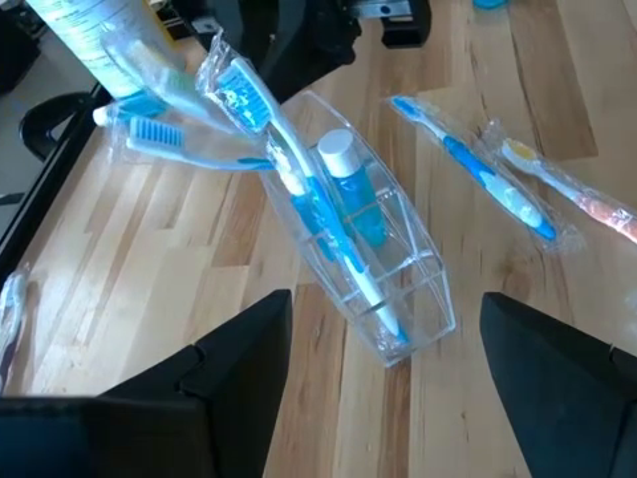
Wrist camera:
1. Is the spot at pixel (493, 20) further away from the camera than the spot at pixel (300, 292)?
(A) Yes
(B) No
(A) Yes
2. Is the spot at pixel (246, 398) further away from the camera than the spot at pixel (410, 185)?
(A) No
(B) Yes
(A) No
3. Is the spot at pixel (133, 325) further away from the camera than the spot at pixel (63, 145)?
(A) Yes
(B) No
(B) No
4. What's the depth of the spot at pixel (616, 178) in this frame?
(A) 0.600 m
(B) 1.284 m
(C) 0.280 m
(D) 2.747 m
(C) 0.280 m
5. Straight-line distance, the spot at pixel (246, 398) to the spot at pixel (63, 145)?
(A) 0.573 m
(B) 0.104 m
(C) 0.324 m
(D) 0.183 m
(A) 0.573 m
